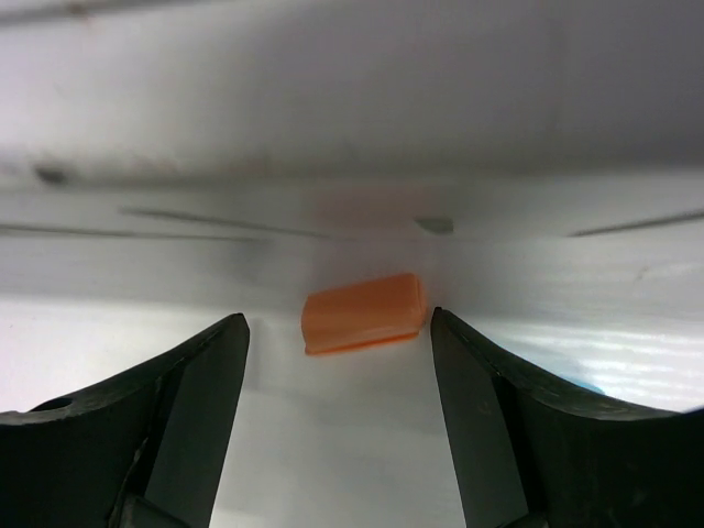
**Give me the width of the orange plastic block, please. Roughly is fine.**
0.02 metres.

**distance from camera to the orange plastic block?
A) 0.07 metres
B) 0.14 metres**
B)

